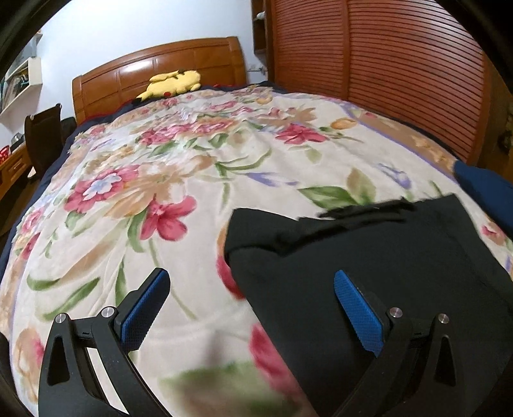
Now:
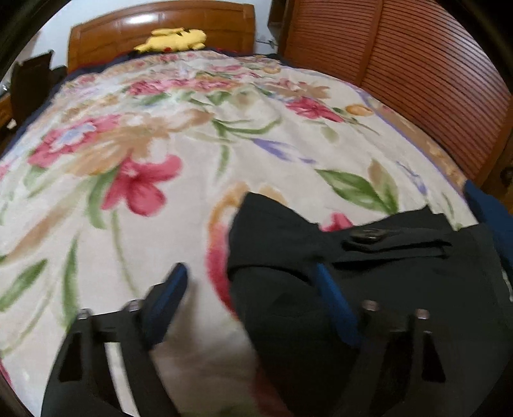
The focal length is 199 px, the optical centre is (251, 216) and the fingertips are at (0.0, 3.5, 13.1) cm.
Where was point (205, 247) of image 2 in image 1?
[216, 256]
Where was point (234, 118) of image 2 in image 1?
[232, 157]
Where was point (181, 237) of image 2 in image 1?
[200, 252]
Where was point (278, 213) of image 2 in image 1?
[258, 215]
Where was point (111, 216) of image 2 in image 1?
[148, 243]
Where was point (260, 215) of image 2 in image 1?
[244, 218]
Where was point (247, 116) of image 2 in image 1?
[242, 154]
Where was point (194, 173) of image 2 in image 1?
[204, 207]
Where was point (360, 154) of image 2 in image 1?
[340, 167]
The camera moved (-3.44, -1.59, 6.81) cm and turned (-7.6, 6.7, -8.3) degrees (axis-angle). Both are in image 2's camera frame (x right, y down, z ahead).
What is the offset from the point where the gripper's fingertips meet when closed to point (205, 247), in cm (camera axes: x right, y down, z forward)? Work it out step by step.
Same point in image 1: (216, 256)
Lens distortion: small
Without the rotation = (216, 256) rotated by (7.6, -6.7, 8.3) degrees = (189, 223)
Parallax in y = 223 − 247 = -24 px
Pixels from centre = 223 − 216 = 7 px
Depth = (focal length × move down − pixels from centre × move ahead) ÷ parallax = (199 × (-1.59) − 7 × 6.81) ÷ (-24) = (-316.41 − 47.67) ÷ (-24) = -364.08 ÷ (-24) = 15.2 cm
Right of the camera ≈ -3.7 cm
Down from the camera ≈ 2.5 cm
From the fingertips = (right, down, depth) − fingertips = (-3.7, 2.5, 15.2) − (0.0, 3.5, 13.1) = (-3.7, -1.0, 2.1) cm
If I closed now, would that point be between the fingertips? no
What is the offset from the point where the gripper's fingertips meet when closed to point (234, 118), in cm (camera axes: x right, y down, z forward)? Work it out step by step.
Same point in image 1: (232, 157)
Lens distortion: small
Without the rotation = (232, 157) rotated by (7.6, -6.7, 8.3) degrees = (218, 122)
Parallax in x = 218 − 234 = -16 px
Pixels from centre = 218 − 251 = -33 px
Depth = (focal length × move right − pixels from centre × move ahead) ÷ parallax = (199 × (-3.44) − (-33) × 6.81) ÷ (-16) = (-684.56 − (-224.73)) ÷ (-16) = -459.83 ÷ (-16) = 28.7 cm
Right of the camera ≈ -2.8 cm
Down from the camera ≈ -15.6 cm
From the fingertips = (right, down, depth) − fingertips = (-2.8, -15.6, 28.7) − (0.0, 3.5, 13.1) = (-2.8, -19.1, 15.6) cm
If I closed now, would that point be between the fingertips? no
